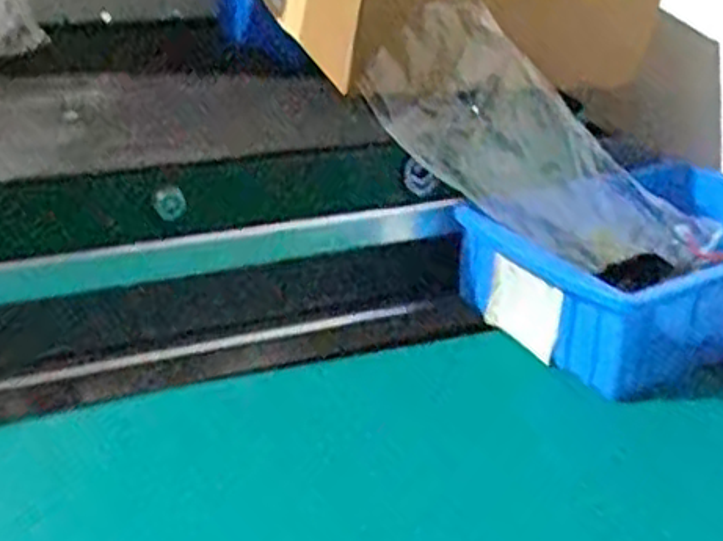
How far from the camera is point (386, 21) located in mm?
626

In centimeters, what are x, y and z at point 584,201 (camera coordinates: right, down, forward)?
(16.3, -5.1, 68.5)

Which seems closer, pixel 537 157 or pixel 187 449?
pixel 187 449

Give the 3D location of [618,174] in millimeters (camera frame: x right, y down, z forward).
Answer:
(193, -72, 702)

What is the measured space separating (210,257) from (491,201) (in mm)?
201

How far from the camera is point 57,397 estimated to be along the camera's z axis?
1.907 ft

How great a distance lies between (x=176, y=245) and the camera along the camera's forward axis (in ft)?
1.921

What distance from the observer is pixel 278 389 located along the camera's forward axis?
600mm

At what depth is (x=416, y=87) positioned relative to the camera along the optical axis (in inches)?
24.73

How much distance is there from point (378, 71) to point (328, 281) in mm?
154

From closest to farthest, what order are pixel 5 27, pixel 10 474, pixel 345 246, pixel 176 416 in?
pixel 10 474 → pixel 176 416 → pixel 345 246 → pixel 5 27

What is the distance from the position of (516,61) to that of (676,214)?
6.86 inches

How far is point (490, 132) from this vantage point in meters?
0.656

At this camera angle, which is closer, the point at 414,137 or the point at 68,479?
the point at 68,479

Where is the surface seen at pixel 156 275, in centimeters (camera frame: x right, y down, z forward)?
(-12.8, 0.3, 57.9)

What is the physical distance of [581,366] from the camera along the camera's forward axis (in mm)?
586

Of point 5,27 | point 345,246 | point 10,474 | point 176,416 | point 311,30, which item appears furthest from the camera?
point 5,27

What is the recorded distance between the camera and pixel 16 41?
862mm

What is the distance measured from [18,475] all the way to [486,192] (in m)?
0.354

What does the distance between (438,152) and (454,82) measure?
5.0 centimetres

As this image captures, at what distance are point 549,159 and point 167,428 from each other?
0.326 m

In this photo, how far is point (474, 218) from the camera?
659 millimetres

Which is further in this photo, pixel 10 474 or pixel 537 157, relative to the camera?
pixel 537 157
